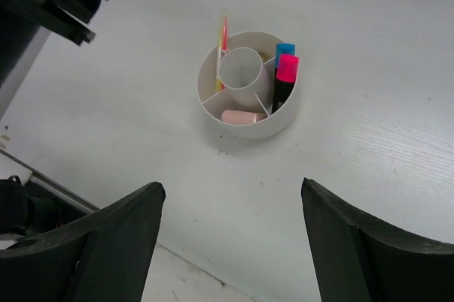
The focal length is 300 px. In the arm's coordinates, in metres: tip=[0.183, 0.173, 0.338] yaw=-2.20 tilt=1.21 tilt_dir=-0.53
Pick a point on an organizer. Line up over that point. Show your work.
Organizer: pixel (214, 103)
Where the gripper would land: (300, 226)
Gap right in the image ≈ -0.101 m
Gap up in the image ≈ 0.174 m
Image right, in the arm's axes = (cos(yaw), sin(yaw)) = (cos(-2.20), sin(-2.20)) = (-0.589, -0.808)
Image up, in the arm's axes = (-sin(yaw), cos(yaw)) = (0.808, -0.589)
Move = gap right × image right + gap up × image up = -0.101 × (-0.589, -0.808) + 0.174 × (0.808, -0.589) = (0.200, -0.021) m
Goal = tip + move = (0.183, 0.173) + (0.200, -0.021) = (0.383, 0.152) m
Length of the move = √(0.200² + (-0.021)²) = 0.201 m
Lined up before the move (within 0.02 m)? 0.201 ≥ 0.02, so no
